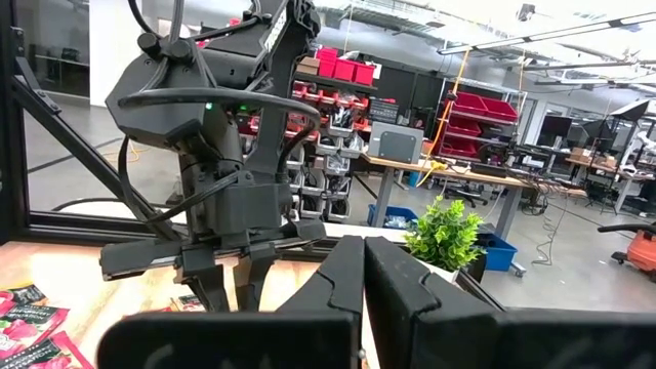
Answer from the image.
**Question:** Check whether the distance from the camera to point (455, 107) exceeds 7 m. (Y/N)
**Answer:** N

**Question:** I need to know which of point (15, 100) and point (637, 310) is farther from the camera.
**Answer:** Point (637, 310)

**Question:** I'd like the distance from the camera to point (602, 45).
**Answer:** 4.2 m

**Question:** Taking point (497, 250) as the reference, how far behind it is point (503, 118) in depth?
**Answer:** 0.9 m

